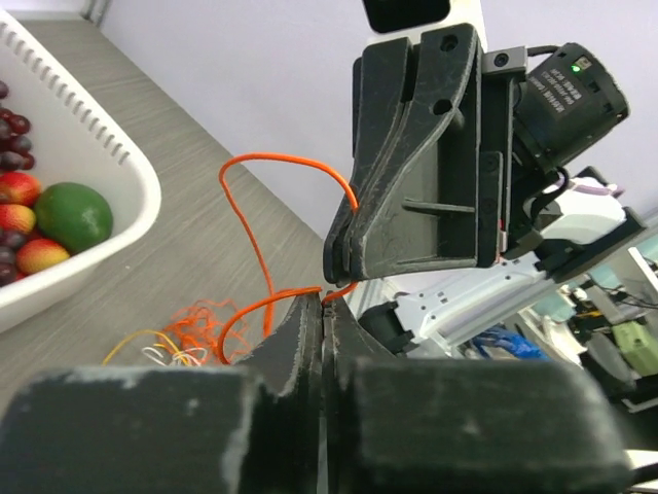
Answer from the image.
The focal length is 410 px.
Identify the one closer to the camera: the surface at x=494, y=258 or the surface at x=69, y=301.
The surface at x=494, y=258.

I want the one farther from the camera, the surface at x=440, y=212 or the surface at x=96, y=295.
The surface at x=96, y=295.

Tell me which of the surface at x=369, y=330 and the surface at x=285, y=244 sits nearer to the lens.
The surface at x=369, y=330.

From the camera, how far is the surface at x=210, y=339, in cm? Spell it out.
Fifty-two centimetres.

Using depth, how far is the surface at x=96, y=295 from the surface at x=69, y=301, in cm? Spell it out.
Three centimetres.

how far is it the surface at x=285, y=244 to the surface at x=210, y=339
In cm, please. Spell it out.
Twenty-seven centimetres.

